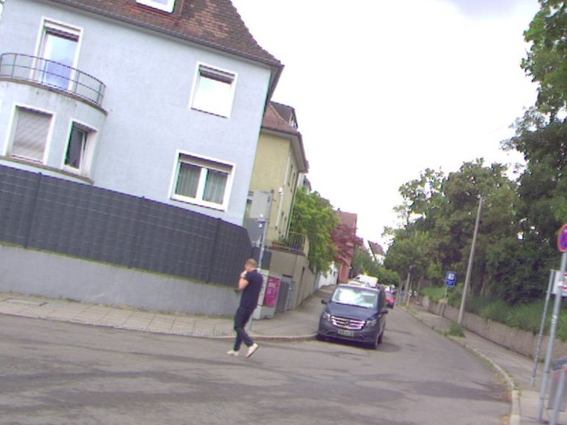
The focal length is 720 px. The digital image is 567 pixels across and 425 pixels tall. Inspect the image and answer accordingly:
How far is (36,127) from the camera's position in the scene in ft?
76.6

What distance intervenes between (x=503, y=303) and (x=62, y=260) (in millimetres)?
32589

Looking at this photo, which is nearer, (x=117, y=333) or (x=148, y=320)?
(x=117, y=333)

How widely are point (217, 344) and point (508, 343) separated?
2540 centimetres

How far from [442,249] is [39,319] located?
3888 cm

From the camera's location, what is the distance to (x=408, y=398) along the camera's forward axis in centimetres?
1178

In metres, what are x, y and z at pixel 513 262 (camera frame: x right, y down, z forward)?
(12.88, 2.60, 39.11)

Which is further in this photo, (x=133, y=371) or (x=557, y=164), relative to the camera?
(x=557, y=164)

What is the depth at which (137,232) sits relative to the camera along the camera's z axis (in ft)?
65.5

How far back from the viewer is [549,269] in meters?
37.5

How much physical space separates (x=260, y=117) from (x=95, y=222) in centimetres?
767

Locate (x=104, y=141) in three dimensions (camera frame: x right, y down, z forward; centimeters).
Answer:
(-535, -202, 2438)

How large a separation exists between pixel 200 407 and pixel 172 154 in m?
17.5

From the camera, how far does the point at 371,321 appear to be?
22.0 m

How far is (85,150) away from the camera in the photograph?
29.0 m

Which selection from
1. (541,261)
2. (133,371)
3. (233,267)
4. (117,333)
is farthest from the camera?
(541,261)

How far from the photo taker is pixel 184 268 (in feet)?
67.4

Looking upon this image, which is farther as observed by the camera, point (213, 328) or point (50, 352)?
point (213, 328)

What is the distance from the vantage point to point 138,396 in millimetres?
8210

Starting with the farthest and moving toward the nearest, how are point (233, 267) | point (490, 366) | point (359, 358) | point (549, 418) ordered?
point (490, 366) > point (233, 267) > point (359, 358) > point (549, 418)

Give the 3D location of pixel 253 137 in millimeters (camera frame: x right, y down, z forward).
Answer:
(-870, -2366, 25352)

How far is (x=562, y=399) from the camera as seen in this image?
14.8 meters

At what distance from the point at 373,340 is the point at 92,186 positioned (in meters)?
9.71
